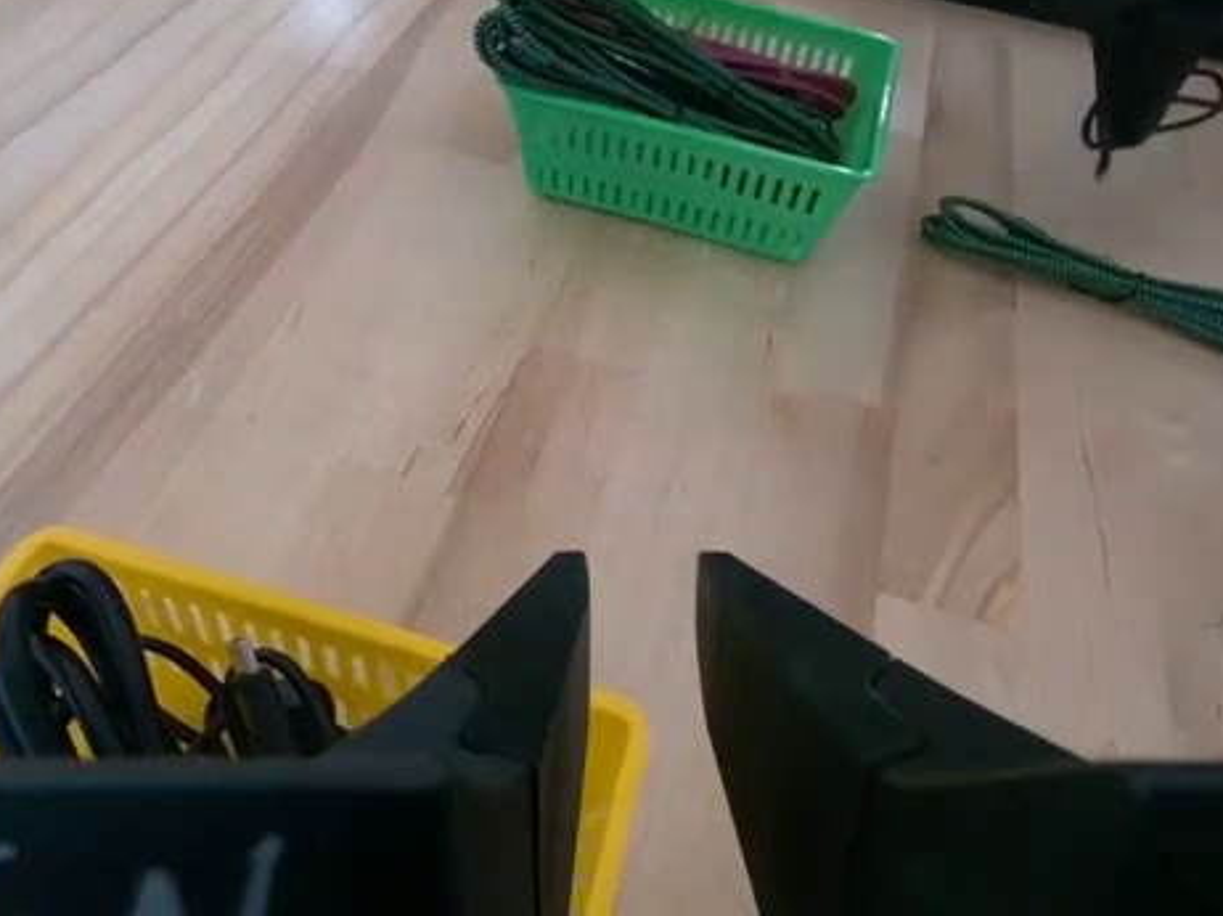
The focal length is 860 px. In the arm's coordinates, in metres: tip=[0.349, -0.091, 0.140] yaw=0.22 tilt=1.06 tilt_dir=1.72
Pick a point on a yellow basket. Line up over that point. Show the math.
Yellow basket: at (197, 607)
Spot straight below the gripper: (543, 886)
Offset right in the image ≈ -0.088 m
Offset up in the image ≈ 0.045 m
Image right, in the arm's axes = (cos(yaw), sin(yaw)) = (cos(0.22), sin(0.22)) = (0.976, 0.218)
Image up, in the arm's axes = (-sin(yaw), cos(yaw)) = (-0.218, 0.976)
Move = offset right × image right + offset up × image up = -0.088 × (0.976, 0.218) + 0.045 × (-0.218, 0.976) = (-0.096, 0.025) m
New position = tip + move = (0.349, -0.091) + (-0.096, 0.025) = (0.253, -0.066) m
Distance to move = √((-0.096)² + 0.025²) = 0.099 m
Lined up to begin with (within 0.02 m)? 0.099 ≥ 0.02, so no
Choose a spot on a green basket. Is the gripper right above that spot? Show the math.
Green basket: at (636, 165)
Spot straight below the gripper: (543, 886)
Offset right in the image ≈ 0.027 m
Offset up in the image ≈ 0.255 m
Image right, in the arm's axes = (cos(yaw), sin(yaw)) = (cos(0.22), sin(0.22)) = (0.976, 0.218)
Image up, in the arm's axes = (-sin(yaw), cos(yaw)) = (-0.218, 0.976)
Move = offset right × image right + offset up × image up = 0.027 × (0.976, 0.218) + 0.255 × (-0.218, 0.976) = (-0.029, 0.255) m
New position = tip + move = (0.349, -0.091) + (-0.029, 0.255) = (0.320, 0.164) m
Distance to move = √((-0.029)² + 0.255²) = 0.257 m
Lined up (within 0.02 m)? 0.257 ≥ 0.02, so no
